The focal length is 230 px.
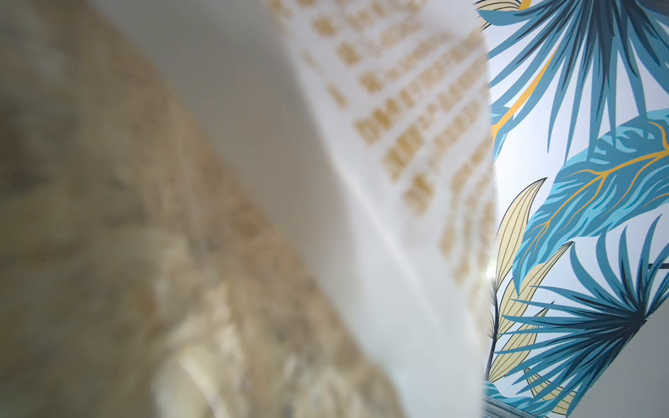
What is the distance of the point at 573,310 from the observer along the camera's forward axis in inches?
21.74

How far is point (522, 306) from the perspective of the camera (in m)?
0.570

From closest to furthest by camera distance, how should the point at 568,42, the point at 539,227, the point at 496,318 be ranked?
the point at 568,42, the point at 539,227, the point at 496,318

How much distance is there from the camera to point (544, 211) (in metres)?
0.517

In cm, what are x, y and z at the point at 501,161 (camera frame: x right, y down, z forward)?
(37.5, -9.0, 50.8)

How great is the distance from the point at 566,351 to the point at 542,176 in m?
0.420

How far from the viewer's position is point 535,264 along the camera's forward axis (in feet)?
1.784

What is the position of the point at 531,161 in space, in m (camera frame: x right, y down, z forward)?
(0.431, -0.089, 0.498)

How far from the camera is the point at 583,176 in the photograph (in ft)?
1.608

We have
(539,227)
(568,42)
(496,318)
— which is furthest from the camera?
(496,318)

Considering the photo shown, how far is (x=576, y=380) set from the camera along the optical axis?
58.7 centimetres

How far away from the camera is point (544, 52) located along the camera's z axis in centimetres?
45.1

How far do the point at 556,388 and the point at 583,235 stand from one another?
384 mm

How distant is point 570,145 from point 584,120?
0.154 ft

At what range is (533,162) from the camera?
499mm

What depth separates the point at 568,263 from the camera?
533mm

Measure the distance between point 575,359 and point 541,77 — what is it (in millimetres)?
627

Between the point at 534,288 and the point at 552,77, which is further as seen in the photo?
the point at 534,288

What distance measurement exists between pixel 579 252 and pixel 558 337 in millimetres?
206

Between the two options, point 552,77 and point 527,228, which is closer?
point 552,77

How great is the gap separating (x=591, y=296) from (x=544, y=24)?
0.561 m

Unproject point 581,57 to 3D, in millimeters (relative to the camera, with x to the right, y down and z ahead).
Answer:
(478, -262, 443)

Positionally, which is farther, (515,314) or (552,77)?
(515,314)
